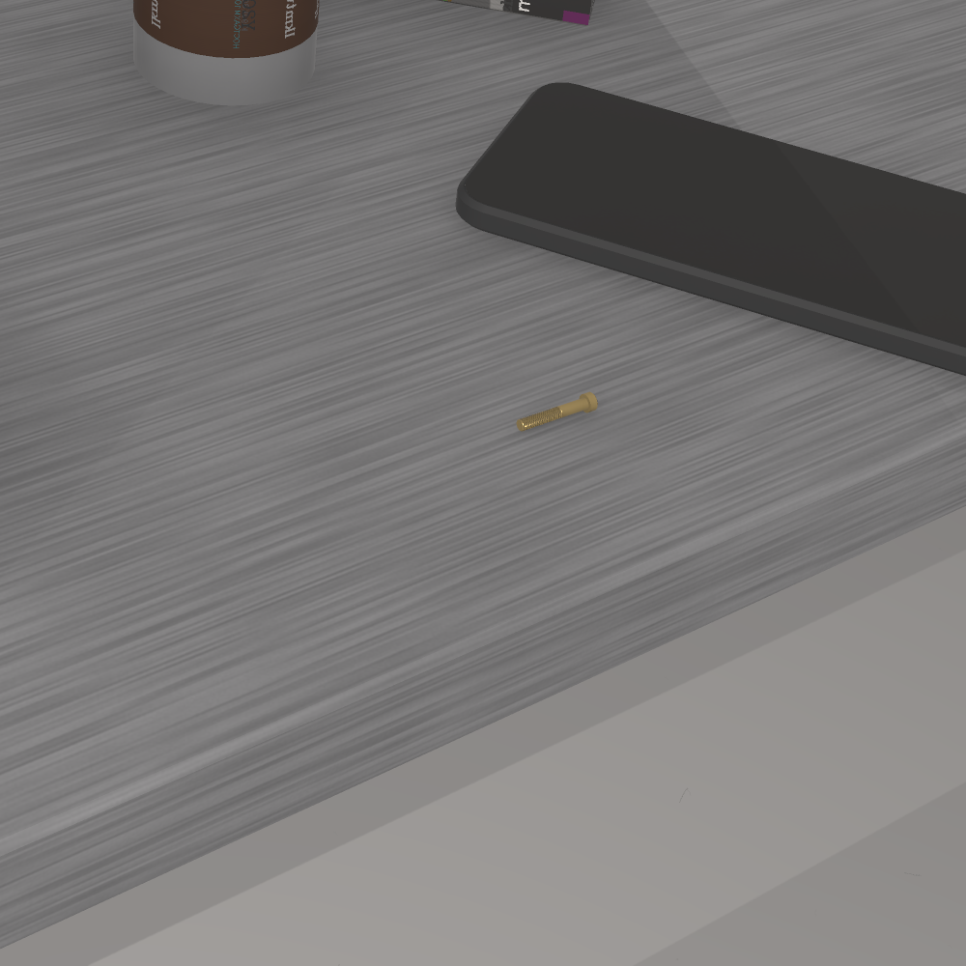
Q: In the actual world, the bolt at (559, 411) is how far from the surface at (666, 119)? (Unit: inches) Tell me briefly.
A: 5.5 inches or so.
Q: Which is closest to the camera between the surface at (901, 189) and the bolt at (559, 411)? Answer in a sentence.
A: I'd say the bolt at (559, 411).
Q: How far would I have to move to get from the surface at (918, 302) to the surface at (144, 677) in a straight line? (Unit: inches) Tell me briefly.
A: Estimated: 9.2 inches.
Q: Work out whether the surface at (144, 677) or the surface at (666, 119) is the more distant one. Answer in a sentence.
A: The farther one is the surface at (666, 119).
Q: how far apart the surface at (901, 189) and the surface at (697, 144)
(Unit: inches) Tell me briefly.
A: roughly 2.3 inches
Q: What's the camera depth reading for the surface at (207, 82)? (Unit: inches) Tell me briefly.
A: Approximately 24.3 inches.
